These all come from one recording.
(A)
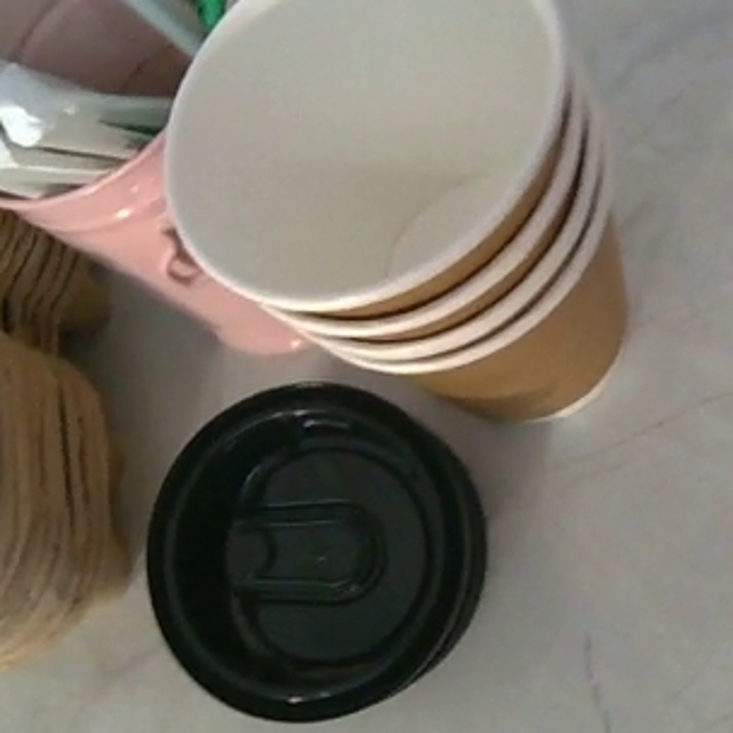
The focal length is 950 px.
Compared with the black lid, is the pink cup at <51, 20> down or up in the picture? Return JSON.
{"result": "up"}
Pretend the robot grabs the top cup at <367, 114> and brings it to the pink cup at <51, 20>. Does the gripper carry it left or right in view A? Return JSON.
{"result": "left"}
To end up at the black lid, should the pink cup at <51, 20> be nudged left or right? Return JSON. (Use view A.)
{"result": "right"}
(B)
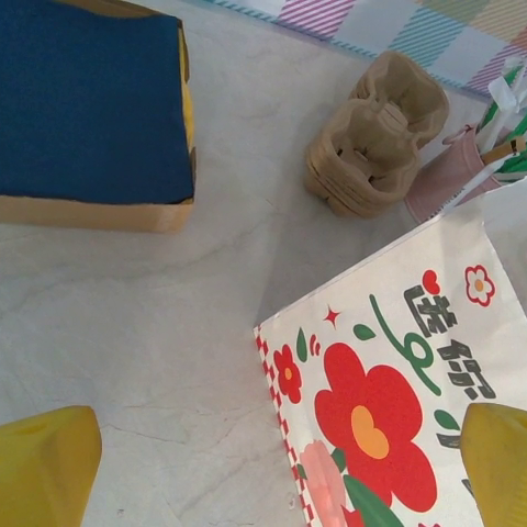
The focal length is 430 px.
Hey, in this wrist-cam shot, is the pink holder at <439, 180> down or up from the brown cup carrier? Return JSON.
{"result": "down"}
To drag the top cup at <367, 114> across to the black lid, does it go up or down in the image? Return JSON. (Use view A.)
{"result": "down"}
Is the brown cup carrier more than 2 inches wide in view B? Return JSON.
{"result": true}
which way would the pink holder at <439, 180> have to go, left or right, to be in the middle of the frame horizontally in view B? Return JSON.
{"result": "left"}
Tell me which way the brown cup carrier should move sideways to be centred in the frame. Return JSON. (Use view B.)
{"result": "left"}
